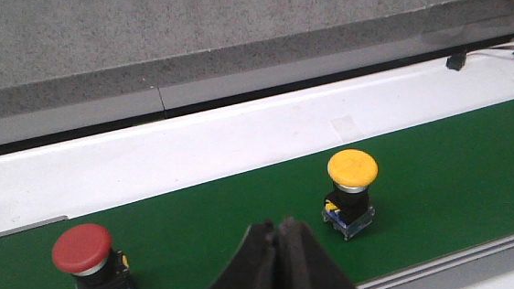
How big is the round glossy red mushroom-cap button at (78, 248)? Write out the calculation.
Real size ≈ 3.7 cm
Opposite edges: (53, 248), (110, 248)
Size in pixels = 110 - 53 = 57 px
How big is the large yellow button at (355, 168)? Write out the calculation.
Real size ≈ 3.7 cm
Opposite edges: (327, 168), (377, 168)
Size in pixels = 377 - 327 = 50 px
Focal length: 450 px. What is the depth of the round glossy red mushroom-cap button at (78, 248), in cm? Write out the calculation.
Depth = focal length × real size / size in pixels = 450 × 3.7 / 57 = 29.2 cm
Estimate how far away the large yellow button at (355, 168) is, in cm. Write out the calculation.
Depth = focal length × real size / size in pixels = 450 × 3.7 / 50 = 33.3 cm
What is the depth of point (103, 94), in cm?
55.9
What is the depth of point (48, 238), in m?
0.401
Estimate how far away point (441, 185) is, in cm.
41.7
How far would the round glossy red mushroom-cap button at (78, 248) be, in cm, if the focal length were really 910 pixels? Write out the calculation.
Depth = focal length × real size / size in pixels = 910 × 3.7 / 57 = 59.1 cm
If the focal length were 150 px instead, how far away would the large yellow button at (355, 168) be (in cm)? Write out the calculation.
Depth = focal length × real size / size in pixels = 150 × 3.7 / 50 = 11.1 cm
